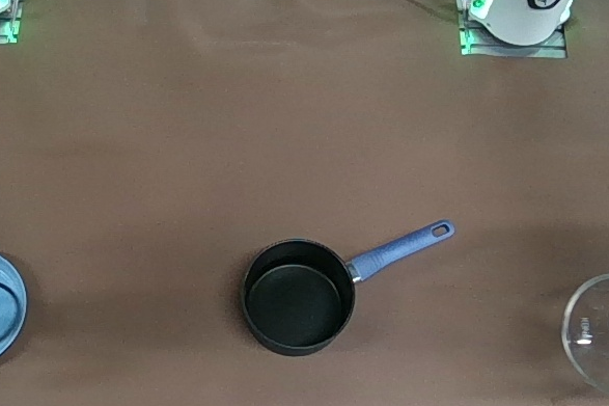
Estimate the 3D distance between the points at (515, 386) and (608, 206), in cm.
36.6
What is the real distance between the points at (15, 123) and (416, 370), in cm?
80.5
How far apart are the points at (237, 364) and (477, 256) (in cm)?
43.7
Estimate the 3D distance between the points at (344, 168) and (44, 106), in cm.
54.8
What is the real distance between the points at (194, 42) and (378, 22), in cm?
34.6
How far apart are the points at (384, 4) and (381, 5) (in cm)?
0.7
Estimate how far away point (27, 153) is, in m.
1.182
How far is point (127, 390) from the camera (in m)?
1.049
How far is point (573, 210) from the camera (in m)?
1.147
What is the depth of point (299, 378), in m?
1.056
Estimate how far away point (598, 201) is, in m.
1.150
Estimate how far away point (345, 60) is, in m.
1.242
